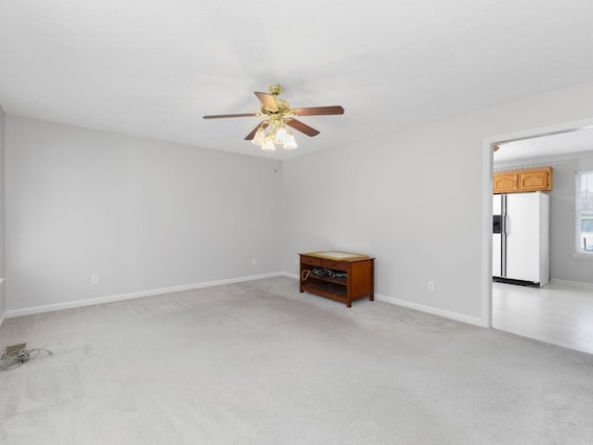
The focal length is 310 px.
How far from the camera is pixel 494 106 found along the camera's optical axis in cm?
332

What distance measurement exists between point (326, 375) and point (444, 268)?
2.23 m

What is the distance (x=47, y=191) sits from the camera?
4.11 m

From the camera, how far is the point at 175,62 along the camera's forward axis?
2493mm

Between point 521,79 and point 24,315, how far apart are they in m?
6.04

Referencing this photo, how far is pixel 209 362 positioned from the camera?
263 centimetres

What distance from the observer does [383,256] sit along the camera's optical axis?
453 cm

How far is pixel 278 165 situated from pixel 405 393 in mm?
5046

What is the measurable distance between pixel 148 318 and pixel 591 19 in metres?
4.79

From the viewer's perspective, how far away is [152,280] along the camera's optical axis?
4956mm

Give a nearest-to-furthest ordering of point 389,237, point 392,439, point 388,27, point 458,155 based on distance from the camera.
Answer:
point 392,439
point 388,27
point 458,155
point 389,237

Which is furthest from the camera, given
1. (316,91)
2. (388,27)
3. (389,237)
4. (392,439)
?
(389,237)

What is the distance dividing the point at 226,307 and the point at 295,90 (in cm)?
290

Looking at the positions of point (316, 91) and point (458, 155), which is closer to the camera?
point (316, 91)

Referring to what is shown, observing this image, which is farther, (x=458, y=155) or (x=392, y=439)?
(x=458, y=155)

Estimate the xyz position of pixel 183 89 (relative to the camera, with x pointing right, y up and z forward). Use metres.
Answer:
(-1.09, 1.28, 3.01)

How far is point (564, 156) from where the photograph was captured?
5.68 meters

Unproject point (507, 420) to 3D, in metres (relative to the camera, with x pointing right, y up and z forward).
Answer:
(1.28, -1.19, 1.83)

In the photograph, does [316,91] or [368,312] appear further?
[368,312]

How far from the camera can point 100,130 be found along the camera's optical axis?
445cm

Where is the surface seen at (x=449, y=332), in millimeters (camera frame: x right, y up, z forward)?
(1634, -1174, 3257)

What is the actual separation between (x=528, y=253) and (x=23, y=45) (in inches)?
280

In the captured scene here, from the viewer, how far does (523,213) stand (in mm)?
5501
